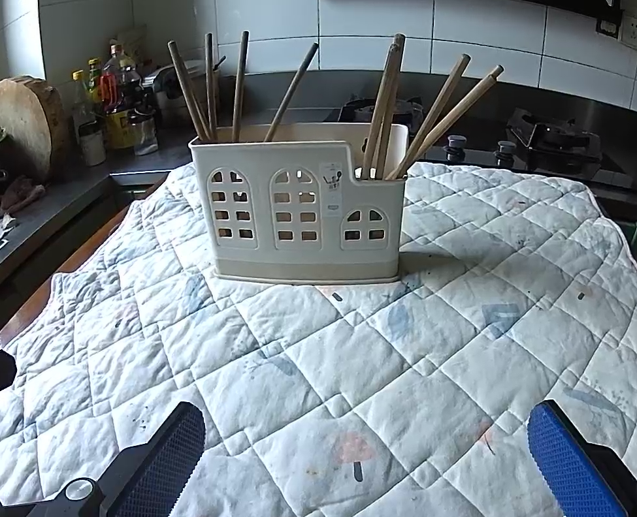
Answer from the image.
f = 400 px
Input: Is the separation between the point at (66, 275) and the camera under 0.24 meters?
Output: nope
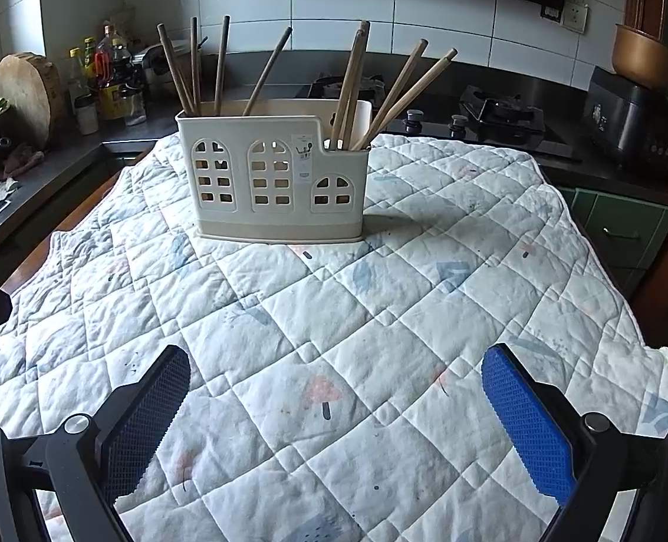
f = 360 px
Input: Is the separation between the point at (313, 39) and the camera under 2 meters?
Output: yep
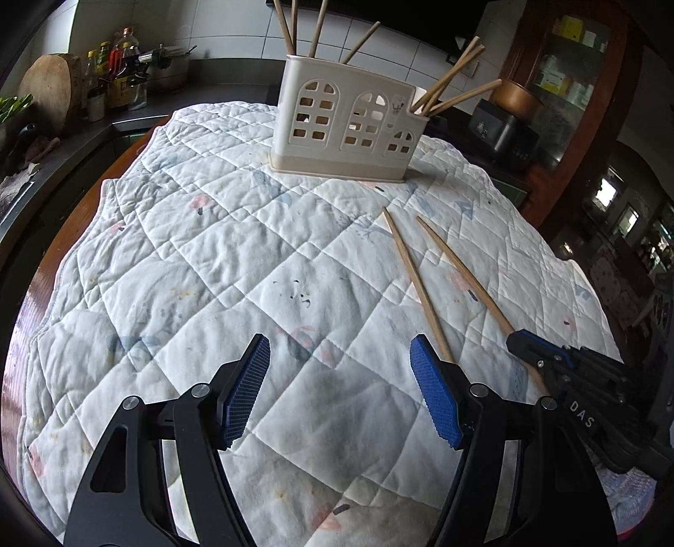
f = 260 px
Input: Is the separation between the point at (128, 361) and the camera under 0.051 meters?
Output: nope
